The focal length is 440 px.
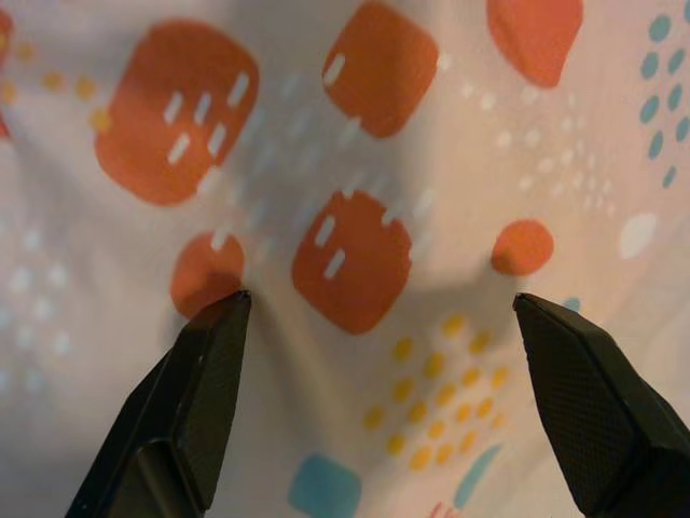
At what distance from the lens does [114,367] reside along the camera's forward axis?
9.9cm

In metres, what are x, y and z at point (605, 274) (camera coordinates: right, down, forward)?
(0.092, 0.009, 0.154)

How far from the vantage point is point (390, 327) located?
121 millimetres

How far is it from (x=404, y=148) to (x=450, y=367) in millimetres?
69

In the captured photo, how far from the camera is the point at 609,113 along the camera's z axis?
13.1cm

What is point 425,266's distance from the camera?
11.8cm

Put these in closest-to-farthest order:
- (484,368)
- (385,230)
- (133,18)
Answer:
(133,18) → (385,230) → (484,368)

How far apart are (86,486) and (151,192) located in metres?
0.056

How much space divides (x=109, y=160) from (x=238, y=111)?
0.028 m

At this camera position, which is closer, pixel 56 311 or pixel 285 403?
pixel 56 311

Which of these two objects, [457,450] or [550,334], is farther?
[457,450]

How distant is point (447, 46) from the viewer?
0.340ft

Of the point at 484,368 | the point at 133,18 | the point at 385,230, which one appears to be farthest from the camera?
the point at 484,368

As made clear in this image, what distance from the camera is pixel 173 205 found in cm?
9.6

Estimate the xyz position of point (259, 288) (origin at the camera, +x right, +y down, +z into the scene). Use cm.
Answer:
(-2.1, 0.9, 10.5)

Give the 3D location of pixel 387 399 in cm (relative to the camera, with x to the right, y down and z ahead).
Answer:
(1.3, 4.4, 12.9)

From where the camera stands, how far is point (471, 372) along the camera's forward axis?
0.138m

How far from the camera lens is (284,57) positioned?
0.303 ft

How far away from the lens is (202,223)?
9.9 cm

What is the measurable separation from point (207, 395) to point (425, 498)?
10.8 cm

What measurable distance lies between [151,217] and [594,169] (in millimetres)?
128

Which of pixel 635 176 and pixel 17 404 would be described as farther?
pixel 635 176
